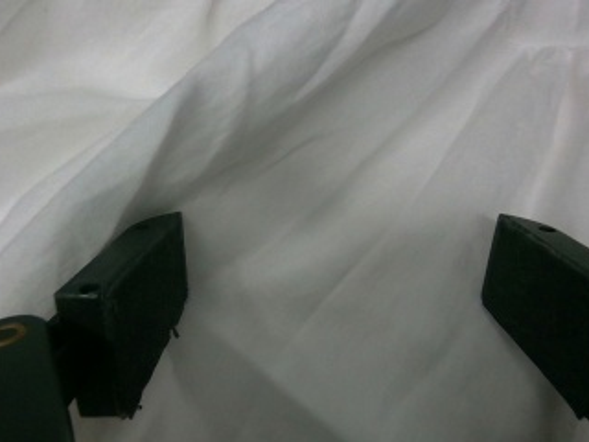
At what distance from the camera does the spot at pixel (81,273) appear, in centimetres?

8 centimetres

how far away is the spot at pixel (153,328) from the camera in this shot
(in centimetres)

9 centimetres

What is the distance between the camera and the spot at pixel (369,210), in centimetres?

12 centimetres

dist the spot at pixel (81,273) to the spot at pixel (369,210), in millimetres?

78 millimetres

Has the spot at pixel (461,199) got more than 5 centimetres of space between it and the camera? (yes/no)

yes

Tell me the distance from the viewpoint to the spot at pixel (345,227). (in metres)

0.12 metres

